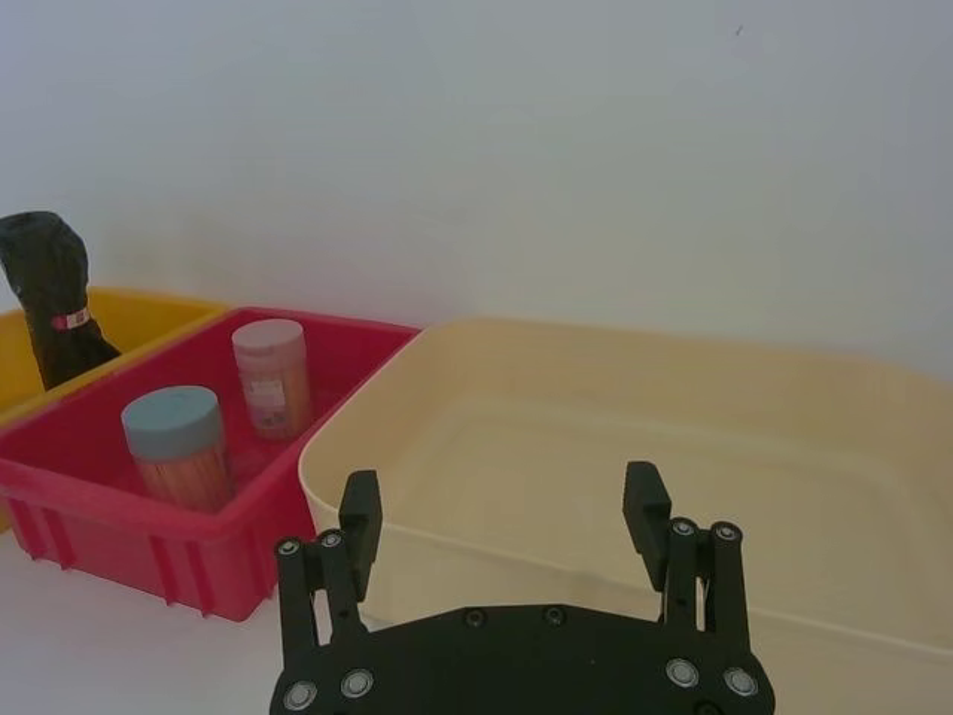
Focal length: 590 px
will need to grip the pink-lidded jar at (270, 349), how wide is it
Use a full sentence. The physical width of the pink-lidded jar at (270, 349) comes out to 45 millimetres.
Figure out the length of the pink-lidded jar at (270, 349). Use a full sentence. The longest visible dimension of the pink-lidded jar at (270, 349) is 89 millimetres.
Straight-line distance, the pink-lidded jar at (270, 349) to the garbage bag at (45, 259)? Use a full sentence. The Euclidean distance from the pink-lidded jar at (270, 349) to the garbage bag at (45, 259) measures 167 millimetres.
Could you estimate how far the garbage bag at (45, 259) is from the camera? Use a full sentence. Relative to the camera, the garbage bag at (45, 259) sits at a depth of 402 millimetres.
